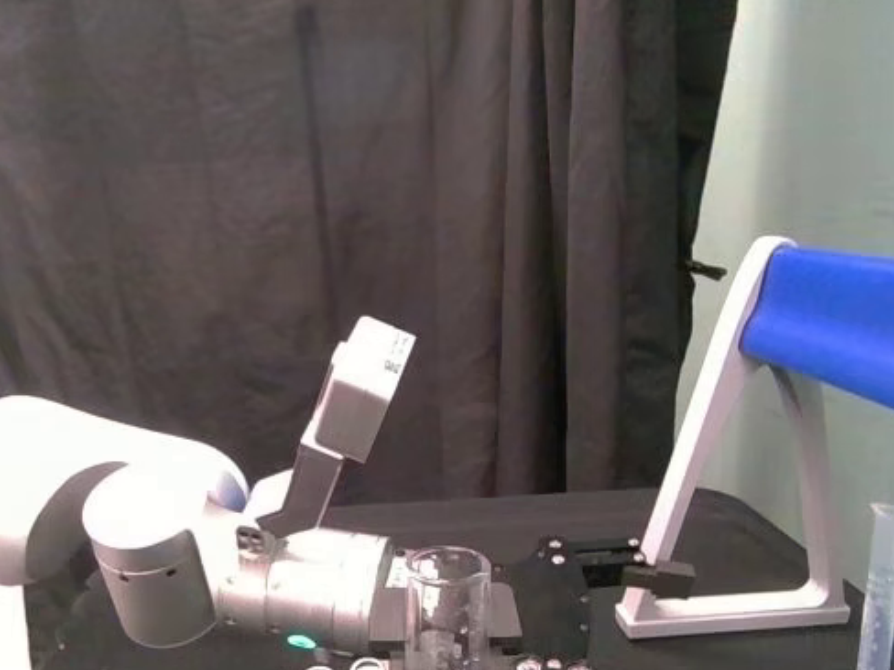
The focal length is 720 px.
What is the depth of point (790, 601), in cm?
51.6
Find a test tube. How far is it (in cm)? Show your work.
Location: (446, 634)
Opposite edges: (405, 652), (487, 650)
Apparent span = sqrt((487 - 405)**2 + (652 - 650)**2) = 82 px
Real span ~ 1.7 cm
Distance = focal length * real span / apparent span = 720 * 1.7 / 82 = 14.9 cm
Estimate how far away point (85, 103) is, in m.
1.19
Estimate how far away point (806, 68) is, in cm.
98.7
